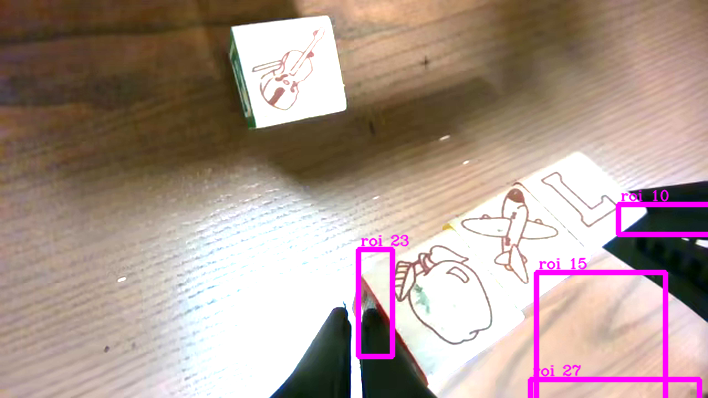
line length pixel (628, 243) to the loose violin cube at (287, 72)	0.128 metres
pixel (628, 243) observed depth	0.123 metres
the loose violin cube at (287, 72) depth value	0.110 metres
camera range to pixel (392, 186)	0.165 metres
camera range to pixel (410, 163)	0.166 metres
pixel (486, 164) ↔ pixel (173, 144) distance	0.143 metres
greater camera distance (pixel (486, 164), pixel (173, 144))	Pixel (486, 164)
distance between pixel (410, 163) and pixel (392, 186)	0.014 metres
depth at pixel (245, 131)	0.137 metres
